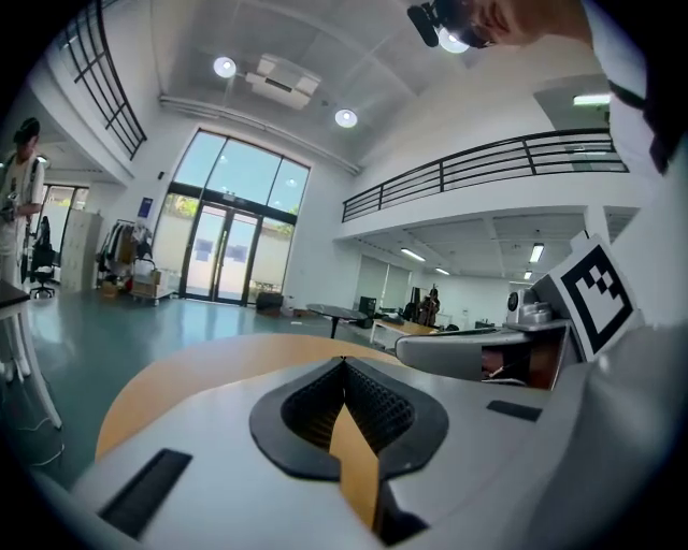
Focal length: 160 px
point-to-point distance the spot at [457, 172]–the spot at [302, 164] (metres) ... 4.1
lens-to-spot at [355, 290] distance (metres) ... 5.3
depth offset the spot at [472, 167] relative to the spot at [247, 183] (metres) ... -1.6
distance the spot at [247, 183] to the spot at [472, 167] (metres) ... 4.8
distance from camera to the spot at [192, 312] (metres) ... 2.4
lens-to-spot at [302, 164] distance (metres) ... 4.2
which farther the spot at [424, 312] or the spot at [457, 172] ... spot at [424, 312]
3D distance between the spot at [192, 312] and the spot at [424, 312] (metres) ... 4.8
